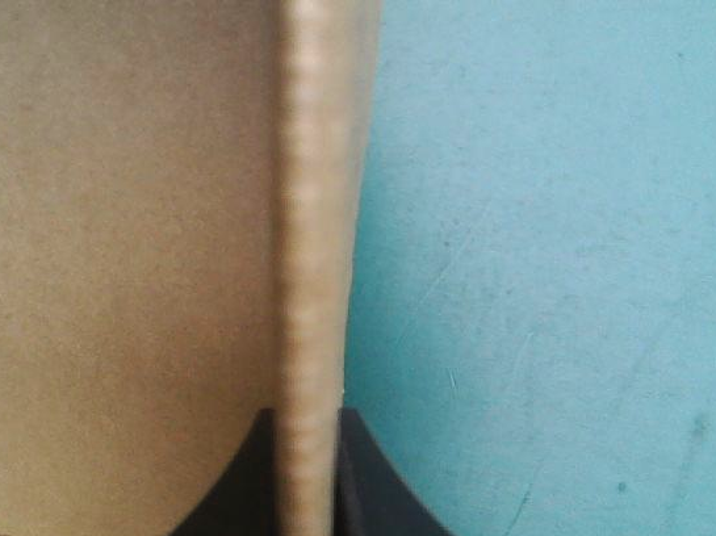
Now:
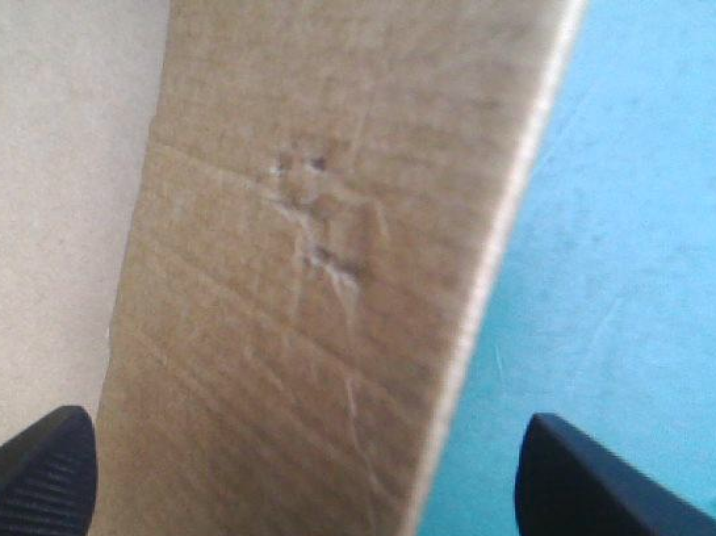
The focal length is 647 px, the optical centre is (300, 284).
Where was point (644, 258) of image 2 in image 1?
[569, 309]
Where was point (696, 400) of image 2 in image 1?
[617, 412]
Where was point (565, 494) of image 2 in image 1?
on the gripper
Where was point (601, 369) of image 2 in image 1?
[546, 389]
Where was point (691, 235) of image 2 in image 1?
[599, 293]
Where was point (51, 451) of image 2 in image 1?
on the gripper
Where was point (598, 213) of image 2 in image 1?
[535, 278]
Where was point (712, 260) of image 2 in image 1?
[616, 310]
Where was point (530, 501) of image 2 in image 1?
on the gripper
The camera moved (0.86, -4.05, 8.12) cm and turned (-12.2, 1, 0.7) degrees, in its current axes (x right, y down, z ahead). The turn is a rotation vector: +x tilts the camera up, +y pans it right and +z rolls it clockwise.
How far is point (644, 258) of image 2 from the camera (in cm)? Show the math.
In image 1: (569, 309)
Lens distortion: small
With the camera's turn undone = (569, 309) rotated by (12.2, -1, -0.7) degrees = (559, 167)
Shift in y = 167 - 258 = -91 px
Pixels from centre = 167 - 284 = -117 px
Depth = (focal length × move down - pixels from centre × move ahead) / shift = (647 × (-4.05) - (-117) × 8.12) / (-91) = (-2620.35 - (-950.04)) / (-91) = -1670.31 / (-91) = 18.4 cm
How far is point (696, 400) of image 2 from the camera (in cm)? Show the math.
In image 1: (617, 412)
Lens distortion: small
With the camera's turn undone = (617, 412) rotated by (12.2, -1, -0.7) degrees = (598, 268)
Shift in y = 268 - 400 = -132 px
Pixels from centre = 268 - 284 = -16 px
Depth = (focal length × move down - pixels from centre × move ahead) / shift = (647 × (-4.05) - (-16) × 8.12) / (-132) = (-2620.35 - (-129.92)) / (-132) = -2490.43 / (-132) = 18.9 cm
